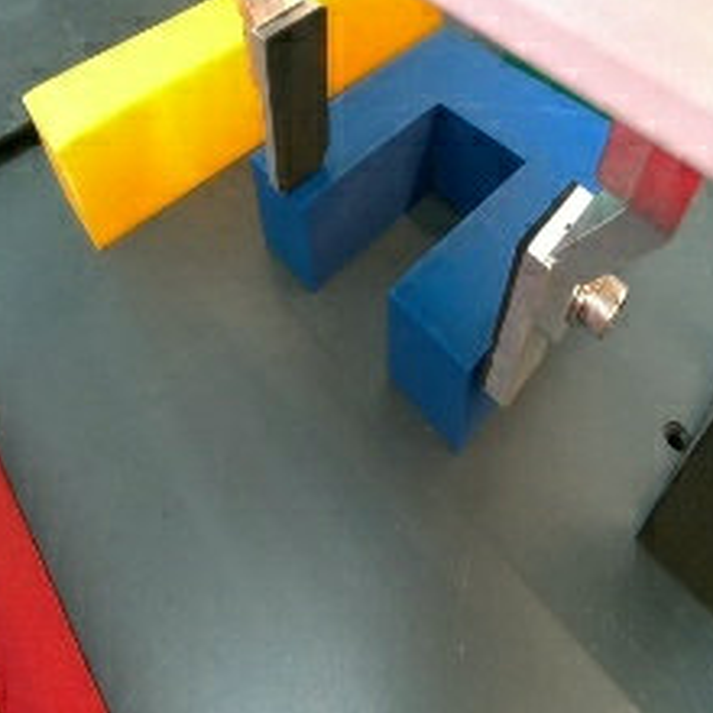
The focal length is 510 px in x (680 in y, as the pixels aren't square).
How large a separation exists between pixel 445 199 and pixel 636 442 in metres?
0.100

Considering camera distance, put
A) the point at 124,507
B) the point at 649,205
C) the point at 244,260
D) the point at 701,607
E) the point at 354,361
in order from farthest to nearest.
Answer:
the point at 244,260 > the point at 354,361 > the point at 124,507 > the point at 701,607 > the point at 649,205

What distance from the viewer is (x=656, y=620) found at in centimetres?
12.6

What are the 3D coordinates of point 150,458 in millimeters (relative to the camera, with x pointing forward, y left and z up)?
(156, 63, -24)

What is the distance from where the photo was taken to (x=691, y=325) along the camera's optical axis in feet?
0.558

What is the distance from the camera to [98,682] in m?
0.126

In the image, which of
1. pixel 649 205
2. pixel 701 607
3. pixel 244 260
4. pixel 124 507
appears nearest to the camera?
pixel 649 205

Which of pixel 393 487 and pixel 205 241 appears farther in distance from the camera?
pixel 205 241

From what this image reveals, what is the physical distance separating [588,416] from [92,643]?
0.484 ft

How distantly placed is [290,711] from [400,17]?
238mm

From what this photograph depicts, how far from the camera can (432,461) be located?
151 millimetres

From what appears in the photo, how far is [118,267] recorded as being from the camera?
0.199 metres

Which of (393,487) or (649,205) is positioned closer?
(649,205)

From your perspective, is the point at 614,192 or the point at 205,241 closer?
the point at 614,192

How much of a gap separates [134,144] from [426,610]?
164mm

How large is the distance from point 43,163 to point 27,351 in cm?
9.2

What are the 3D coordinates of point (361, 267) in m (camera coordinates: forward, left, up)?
(0.191, -0.002, 0.025)

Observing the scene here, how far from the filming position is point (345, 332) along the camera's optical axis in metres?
0.177

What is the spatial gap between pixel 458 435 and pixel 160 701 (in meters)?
0.093

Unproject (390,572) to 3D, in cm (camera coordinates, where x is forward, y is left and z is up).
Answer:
(13.5, -0.9, -4.3)

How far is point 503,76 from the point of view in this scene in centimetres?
19.4

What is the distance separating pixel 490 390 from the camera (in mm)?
135

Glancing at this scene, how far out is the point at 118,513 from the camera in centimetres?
14.8
